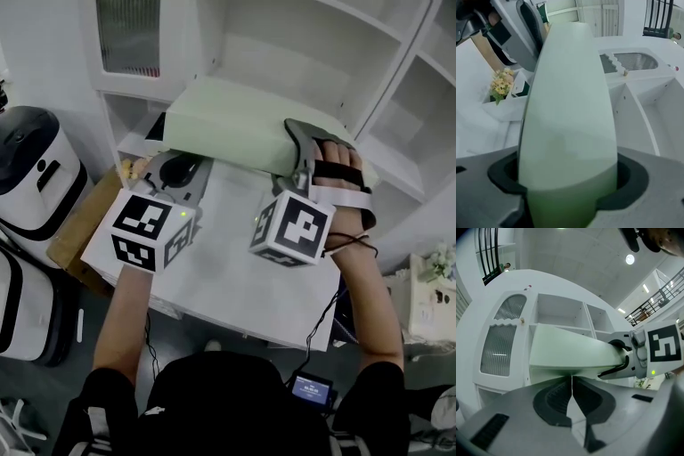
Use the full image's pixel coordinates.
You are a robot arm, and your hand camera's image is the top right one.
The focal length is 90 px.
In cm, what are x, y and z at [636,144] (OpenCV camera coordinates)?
(25.3, 12.3, 30.9)

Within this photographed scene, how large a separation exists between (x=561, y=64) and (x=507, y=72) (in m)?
0.543

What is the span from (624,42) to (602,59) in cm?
106.2

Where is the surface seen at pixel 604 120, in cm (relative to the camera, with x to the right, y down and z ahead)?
(2.5, 0.5, 6.3)

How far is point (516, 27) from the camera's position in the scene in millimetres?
51

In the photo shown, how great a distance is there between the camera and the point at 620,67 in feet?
1.161

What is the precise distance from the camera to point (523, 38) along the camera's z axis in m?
0.062

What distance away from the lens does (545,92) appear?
0.226 feet

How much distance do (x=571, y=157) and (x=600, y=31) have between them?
375.8cm

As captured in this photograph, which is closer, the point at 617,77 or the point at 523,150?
the point at 523,150

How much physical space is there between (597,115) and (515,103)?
45.9 centimetres

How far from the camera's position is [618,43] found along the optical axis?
94.4 cm

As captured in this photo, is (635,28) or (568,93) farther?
(635,28)

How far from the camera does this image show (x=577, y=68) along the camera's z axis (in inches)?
3.01

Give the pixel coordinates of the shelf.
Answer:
(661,109)

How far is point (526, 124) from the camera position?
6.1 cm

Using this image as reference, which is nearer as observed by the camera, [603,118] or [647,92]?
[603,118]

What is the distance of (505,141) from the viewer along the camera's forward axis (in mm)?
554
